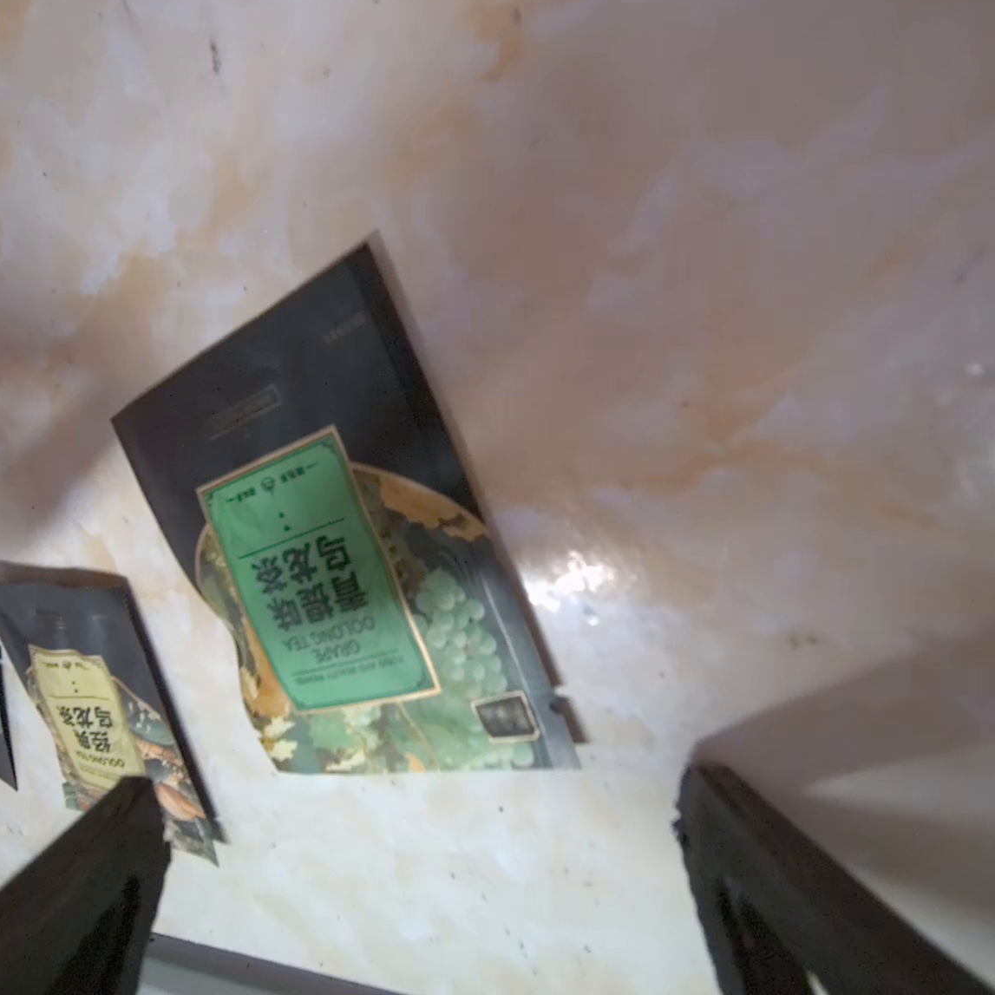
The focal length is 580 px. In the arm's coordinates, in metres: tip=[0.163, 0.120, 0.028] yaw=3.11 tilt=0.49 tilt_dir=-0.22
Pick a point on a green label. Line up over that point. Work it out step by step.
Green label: at (288, 519)
Where the gripper would land: (474, 724)
Gap right in the picture ≈ -0.041 m
Gap up in the picture ≈ 0.034 m
Picture right, in the arm's axes = (cos(yaw), sin(yaw)) = (cos(3.11), sin(3.11)) = (-1.000, 0.032)
Picture up, in the arm's axes = (-sin(yaw), cos(yaw)) = (-0.032, -1.000)
Move = gap right · picture right + gap up · picture up = -0.041 · (-1.000, 0.032) + 0.034 · (-0.032, -1.000) = (0.040, -0.035) m
Target = tip + move = (0.163, 0.120) + (0.040, -0.035) = (0.203, 0.085) m
Distance to move = √(0.040² + (-0.035)²) = 0.053 m
Lined up to begin with (within 0.02 m)? 0.053 ≥ 0.02, so no
